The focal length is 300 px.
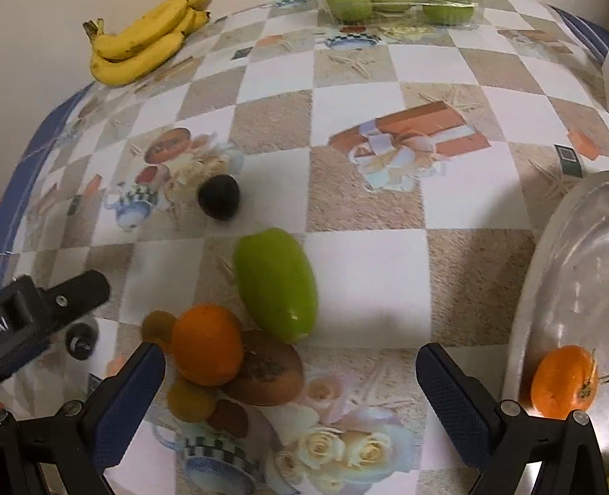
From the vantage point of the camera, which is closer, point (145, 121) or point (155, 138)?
point (155, 138)

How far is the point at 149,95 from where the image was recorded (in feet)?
0.936

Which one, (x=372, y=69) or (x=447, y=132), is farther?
(x=372, y=69)

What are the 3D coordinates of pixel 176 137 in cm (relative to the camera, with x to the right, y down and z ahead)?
(-11.1, -9.8, 23.3)

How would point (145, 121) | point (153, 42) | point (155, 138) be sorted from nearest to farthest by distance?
1. point (155, 138)
2. point (145, 121)
3. point (153, 42)

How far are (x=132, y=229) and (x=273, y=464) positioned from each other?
0.193 metres

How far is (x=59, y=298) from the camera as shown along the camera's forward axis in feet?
0.306

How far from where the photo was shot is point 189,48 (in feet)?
1.049

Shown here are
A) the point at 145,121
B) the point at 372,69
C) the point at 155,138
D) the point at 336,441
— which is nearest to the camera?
the point at 336,441

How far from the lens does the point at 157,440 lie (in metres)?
0.136

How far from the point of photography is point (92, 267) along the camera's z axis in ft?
0.675

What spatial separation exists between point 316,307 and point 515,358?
0.089 m

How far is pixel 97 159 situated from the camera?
0.877 feet

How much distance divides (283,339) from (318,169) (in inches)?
4.12

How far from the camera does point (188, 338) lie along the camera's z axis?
120 millimetres

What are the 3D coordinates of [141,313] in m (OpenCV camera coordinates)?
(-0.109, 0.044, 0.174)

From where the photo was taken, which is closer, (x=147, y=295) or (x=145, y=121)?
(x=147, y=295)

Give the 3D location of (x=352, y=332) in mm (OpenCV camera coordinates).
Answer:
(24, 41, 139)

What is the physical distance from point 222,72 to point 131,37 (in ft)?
0.634

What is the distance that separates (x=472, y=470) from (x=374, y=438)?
0.056 metres

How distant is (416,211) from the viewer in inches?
6.04

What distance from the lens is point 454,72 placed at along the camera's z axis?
185 millimetres

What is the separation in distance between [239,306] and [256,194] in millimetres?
71
